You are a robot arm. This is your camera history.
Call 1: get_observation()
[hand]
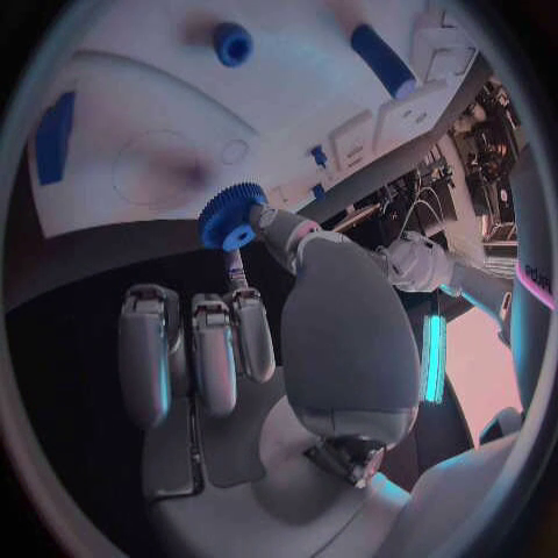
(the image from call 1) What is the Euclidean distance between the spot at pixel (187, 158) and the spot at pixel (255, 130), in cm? 5.3 cm
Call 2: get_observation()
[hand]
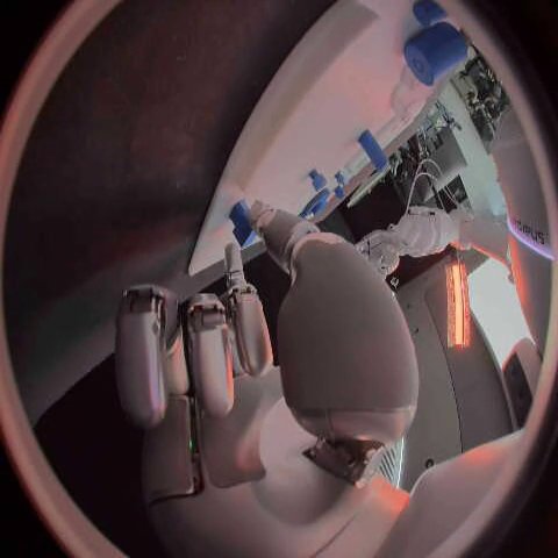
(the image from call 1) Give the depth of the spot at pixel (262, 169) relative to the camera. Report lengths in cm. 15.2 cm
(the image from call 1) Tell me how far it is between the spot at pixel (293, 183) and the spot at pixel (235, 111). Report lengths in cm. 15.5 cm
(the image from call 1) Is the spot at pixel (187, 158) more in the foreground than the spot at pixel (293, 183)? yes
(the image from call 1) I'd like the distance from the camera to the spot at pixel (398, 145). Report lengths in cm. 20.2 cm
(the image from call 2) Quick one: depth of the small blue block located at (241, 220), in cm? 11.0 cm
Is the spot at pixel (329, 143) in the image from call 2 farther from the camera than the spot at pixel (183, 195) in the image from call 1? no
